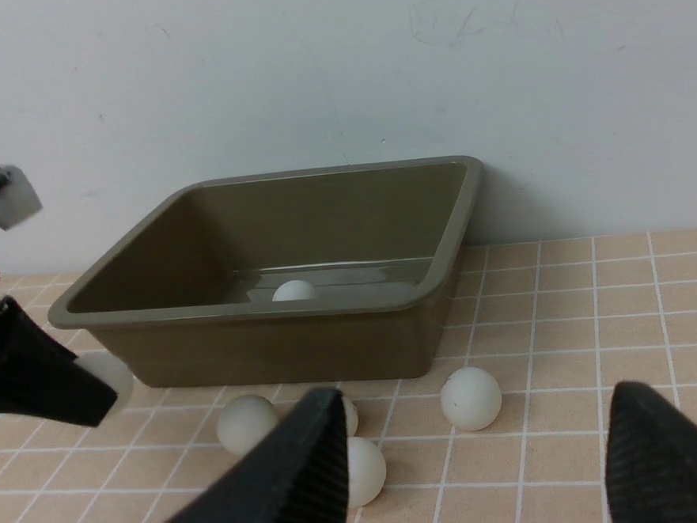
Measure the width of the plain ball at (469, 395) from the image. Approx. 3.8 cm
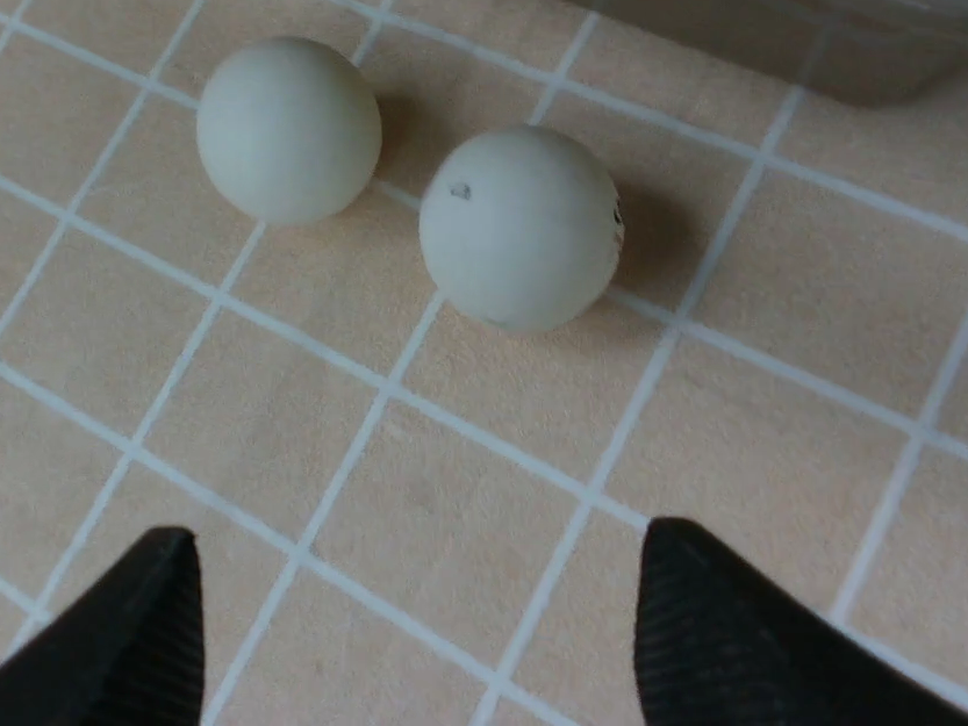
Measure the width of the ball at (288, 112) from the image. Approx. 3.9 cm
